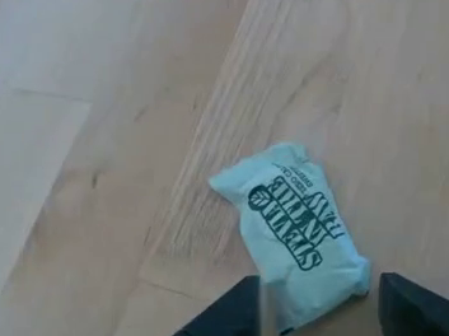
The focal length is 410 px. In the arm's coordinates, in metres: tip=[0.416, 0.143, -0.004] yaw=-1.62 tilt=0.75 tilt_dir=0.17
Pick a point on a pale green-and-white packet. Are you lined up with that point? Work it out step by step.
Pale green-and-white packet: pixel (295, 237)
Spot straight below the gripper: (317, 287)
Error right in the image ≈ -0.006 m
Error up in the image ≈ 0.014 m
Image right, in the arm's axes = (cos(yaw), sin(yaw)) = (cos(-1.62), sin(-1.62)) = (-0.049, -0.999)
Image up, in the arm's axes = (-sin(yaw), cos(yaw)) = (0.999, -0.049)
Move = error right × image right + error up × image up = -0.006 × (-0.049, -0.999) + 0.014 × (0.999, -0.049) = (0.014, 0.005) m
Target = tip + move = (0.416, 0.143) + (0.014, 0.005) = (0.430, 0.148) m
Length of the move = √(0.014² + 0.005²) = 0.015 m
Lined up (within 0.02 m)? 0.015 < 0.02, so yes
